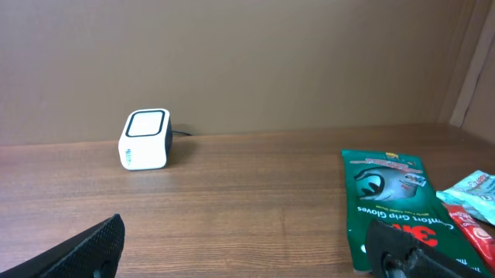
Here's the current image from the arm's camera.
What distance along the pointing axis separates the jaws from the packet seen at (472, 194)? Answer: About 21.0 centimetres.
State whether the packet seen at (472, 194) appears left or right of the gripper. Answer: I'd say right.
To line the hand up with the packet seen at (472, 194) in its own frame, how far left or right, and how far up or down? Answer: You'd move 31.2 centimetres right and 14.1 centimetres down.
